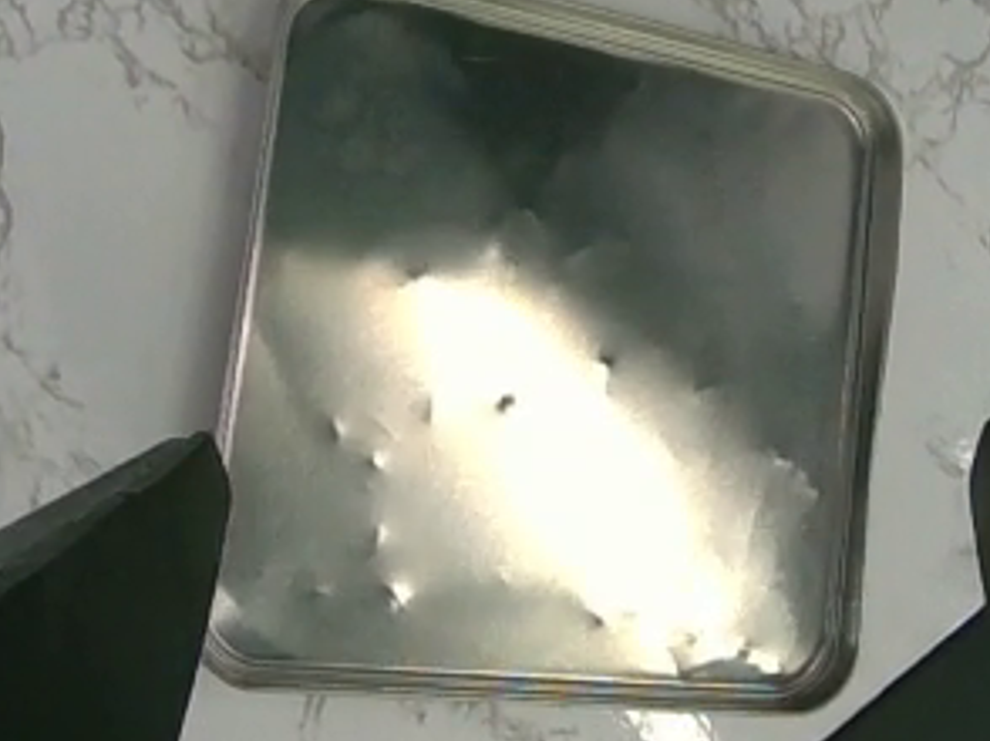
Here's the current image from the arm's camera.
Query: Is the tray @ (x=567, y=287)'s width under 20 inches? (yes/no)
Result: yes
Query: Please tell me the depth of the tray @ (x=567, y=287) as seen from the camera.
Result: approximately 14.3 inches
